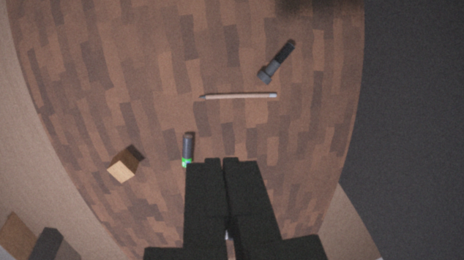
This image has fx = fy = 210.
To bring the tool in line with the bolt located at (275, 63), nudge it right.
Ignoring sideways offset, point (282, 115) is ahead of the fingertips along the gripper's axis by 24.8 centimeters.
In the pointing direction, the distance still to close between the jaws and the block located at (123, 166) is 21.0 centimeters.
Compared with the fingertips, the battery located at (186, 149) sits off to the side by 3.1 centimeters left.
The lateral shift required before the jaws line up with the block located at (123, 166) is 15.0 centimeters left.
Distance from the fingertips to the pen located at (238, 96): 25.7 centimeters.
